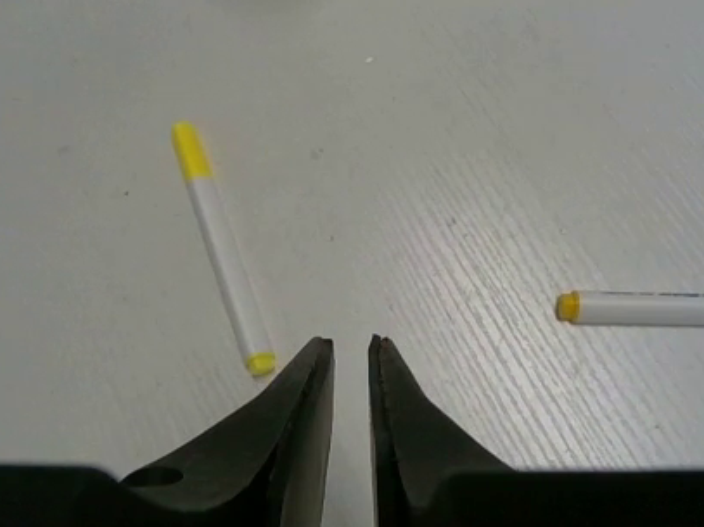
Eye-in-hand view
The white-and-yellow pen located at [249, 329] sits 0.147 m from the gripper's fingertips.
The yellow cap located at [184, 135] lies ahead of the gripper tips, along the gripper axis, by 0.168 m.
The yellow cap located at [184, 135] is positioned to the gripper's left.
